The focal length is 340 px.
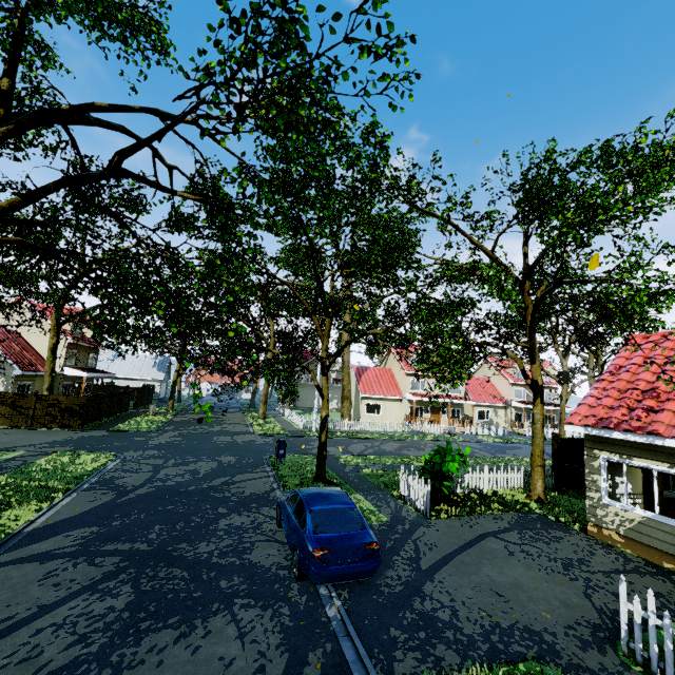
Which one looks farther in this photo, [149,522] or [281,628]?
[149,522]

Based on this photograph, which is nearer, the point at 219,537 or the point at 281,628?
the point at 281,628

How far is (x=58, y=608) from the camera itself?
5.88m

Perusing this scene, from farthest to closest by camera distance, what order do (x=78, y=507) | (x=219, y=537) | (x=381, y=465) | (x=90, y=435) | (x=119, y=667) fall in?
(x=90, y=435), (x=381, y=465), (x=78, y=507), (x=219, y=537), (x=119, y=667)

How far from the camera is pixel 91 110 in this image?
8219 millimetres

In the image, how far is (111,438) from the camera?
2072 cm

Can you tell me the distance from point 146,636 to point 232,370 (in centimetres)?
1007

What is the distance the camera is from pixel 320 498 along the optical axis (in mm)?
8250

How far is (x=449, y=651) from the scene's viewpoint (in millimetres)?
5469

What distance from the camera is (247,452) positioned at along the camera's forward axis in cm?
1945

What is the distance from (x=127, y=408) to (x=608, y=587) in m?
37.4

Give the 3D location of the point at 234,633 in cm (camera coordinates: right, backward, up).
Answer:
(-171, -561, -491)

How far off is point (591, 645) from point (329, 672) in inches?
178

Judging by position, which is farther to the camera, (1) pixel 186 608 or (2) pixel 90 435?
(2) pixel 90 435

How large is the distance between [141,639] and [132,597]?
123 centimetres

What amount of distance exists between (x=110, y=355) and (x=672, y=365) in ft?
189

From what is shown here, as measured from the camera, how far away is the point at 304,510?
8453 millimetres

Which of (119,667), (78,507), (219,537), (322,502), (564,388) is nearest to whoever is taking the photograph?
(119,667)

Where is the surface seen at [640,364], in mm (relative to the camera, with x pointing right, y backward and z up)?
(10023, -11156, -889)

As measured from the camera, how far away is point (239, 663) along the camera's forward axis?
16.4 ft

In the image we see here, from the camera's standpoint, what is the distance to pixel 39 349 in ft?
97.5

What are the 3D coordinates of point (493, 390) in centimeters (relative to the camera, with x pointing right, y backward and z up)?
(2074, -4500, -710)

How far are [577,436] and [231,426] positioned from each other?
40.6 m
